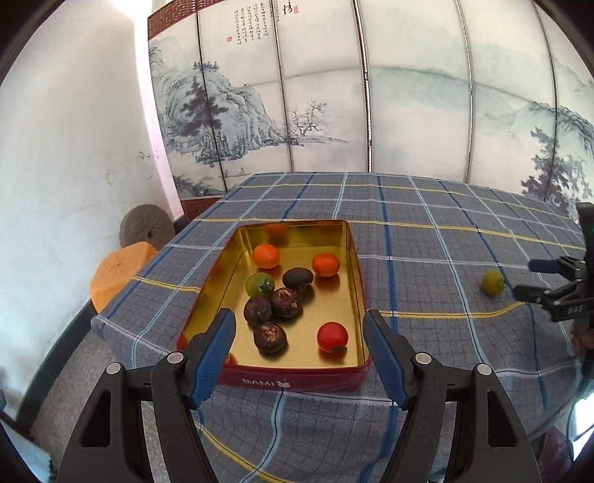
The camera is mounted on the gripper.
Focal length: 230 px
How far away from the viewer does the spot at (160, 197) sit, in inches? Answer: 61.4 in.
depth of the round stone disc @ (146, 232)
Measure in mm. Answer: 1358 mm.
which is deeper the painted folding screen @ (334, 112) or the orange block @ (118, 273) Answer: The painted folding screen.
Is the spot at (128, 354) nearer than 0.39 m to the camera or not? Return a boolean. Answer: True
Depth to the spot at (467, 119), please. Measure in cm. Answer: 67.5 cm.
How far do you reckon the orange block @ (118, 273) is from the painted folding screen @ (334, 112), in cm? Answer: 115.2 cm.
